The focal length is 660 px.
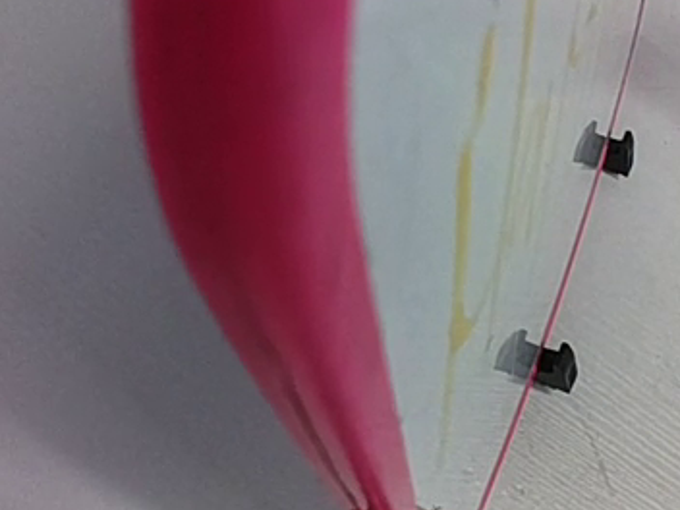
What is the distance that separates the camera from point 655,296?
359 mm

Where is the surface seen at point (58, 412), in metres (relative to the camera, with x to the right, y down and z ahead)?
(-0.128, 0.072, 0.276)

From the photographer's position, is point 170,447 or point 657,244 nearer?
point 170,447

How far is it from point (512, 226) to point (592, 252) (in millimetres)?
57

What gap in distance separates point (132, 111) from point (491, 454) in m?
0.262

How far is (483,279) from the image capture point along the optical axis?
13.05 inches

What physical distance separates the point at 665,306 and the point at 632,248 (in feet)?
0.134

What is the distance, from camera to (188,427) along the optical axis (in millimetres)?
285

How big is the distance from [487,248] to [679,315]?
0.134 meters

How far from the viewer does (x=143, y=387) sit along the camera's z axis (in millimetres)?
289

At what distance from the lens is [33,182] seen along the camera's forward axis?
320 mm

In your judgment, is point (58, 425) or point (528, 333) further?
point (528, 333)

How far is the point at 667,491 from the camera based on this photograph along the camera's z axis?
30.6 centimetres

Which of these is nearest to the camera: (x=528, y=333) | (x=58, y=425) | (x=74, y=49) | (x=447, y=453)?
(x=58, y=425)

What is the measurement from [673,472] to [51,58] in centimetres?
42.4

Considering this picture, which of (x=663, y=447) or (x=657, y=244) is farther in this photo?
(x=657, y=244)

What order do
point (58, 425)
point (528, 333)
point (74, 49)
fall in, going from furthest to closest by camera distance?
point (74, 49), point (528, 333), point (58, 425)

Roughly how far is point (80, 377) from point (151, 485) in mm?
59

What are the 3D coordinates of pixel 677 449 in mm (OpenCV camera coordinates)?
(182, 110, 318)

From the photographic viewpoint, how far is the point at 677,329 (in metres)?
0.351

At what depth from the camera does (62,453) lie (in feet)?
0.882

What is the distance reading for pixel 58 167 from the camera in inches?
12.87

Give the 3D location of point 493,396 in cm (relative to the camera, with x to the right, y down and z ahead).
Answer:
(7.4, 7.1, 31.3)
